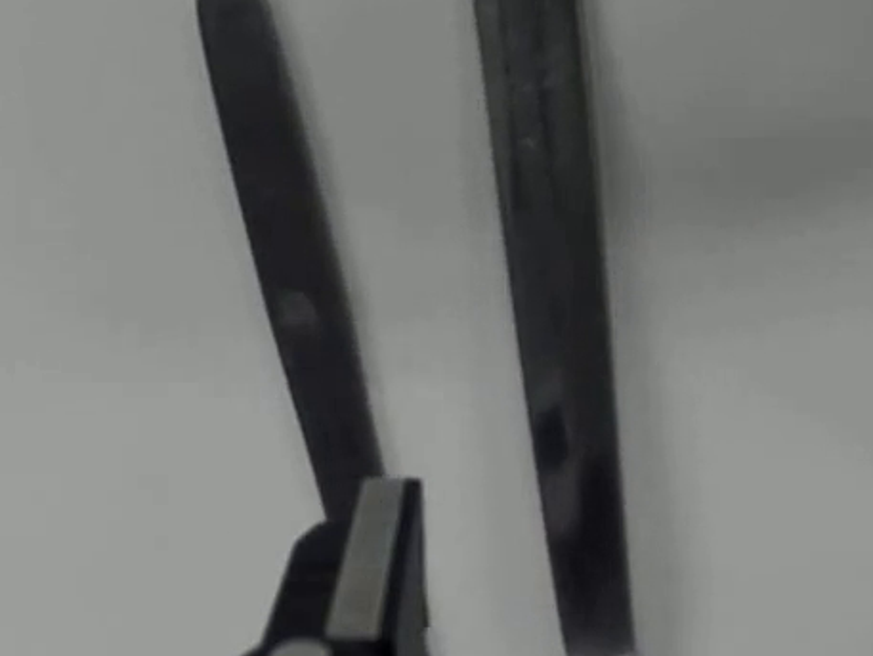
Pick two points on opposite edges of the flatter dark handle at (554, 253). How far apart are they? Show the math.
Physical span ~ 1.4 cm
Endpoints: (507, 258), (602, 248)
Apparent span = sqrt((602 - 507)**2 + (258 - 248)**2) = 96 px
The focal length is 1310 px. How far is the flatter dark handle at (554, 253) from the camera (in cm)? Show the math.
Depth = focal length * physical span / apparent span = 1310 * 1.4 / 96 = 19.1 cm
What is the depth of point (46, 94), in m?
0.197
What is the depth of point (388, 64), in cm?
18.9
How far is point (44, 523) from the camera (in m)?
0.200
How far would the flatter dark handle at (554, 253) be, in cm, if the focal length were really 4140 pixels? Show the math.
Depth = focal length * physical span / apparent span = 4140 * 1.4 / 96 = 60.4 cm
